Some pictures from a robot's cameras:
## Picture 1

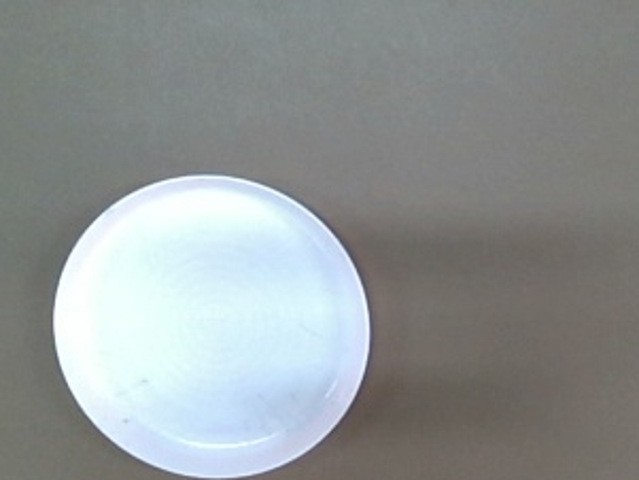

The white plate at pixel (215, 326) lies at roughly 50.4 cm from the camera.
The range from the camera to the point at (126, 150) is 49.3 cm.
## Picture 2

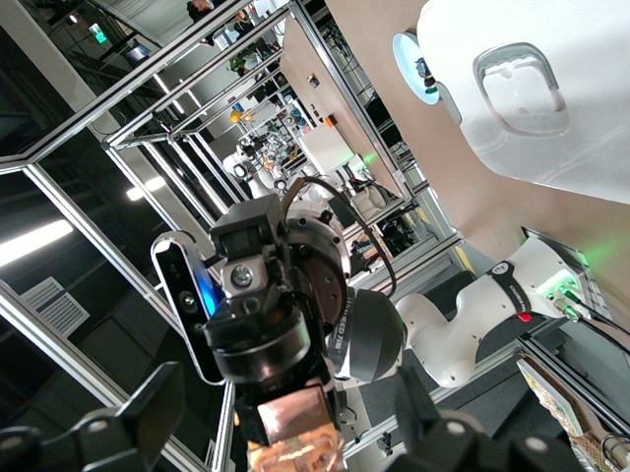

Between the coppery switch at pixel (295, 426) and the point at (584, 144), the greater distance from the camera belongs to the point at (584, 144).
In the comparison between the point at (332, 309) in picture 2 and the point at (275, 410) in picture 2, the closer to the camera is the point at (275, 410) in picture 2.
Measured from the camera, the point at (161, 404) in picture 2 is 13.0 cm away.
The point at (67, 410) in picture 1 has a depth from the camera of 51.7 cm.
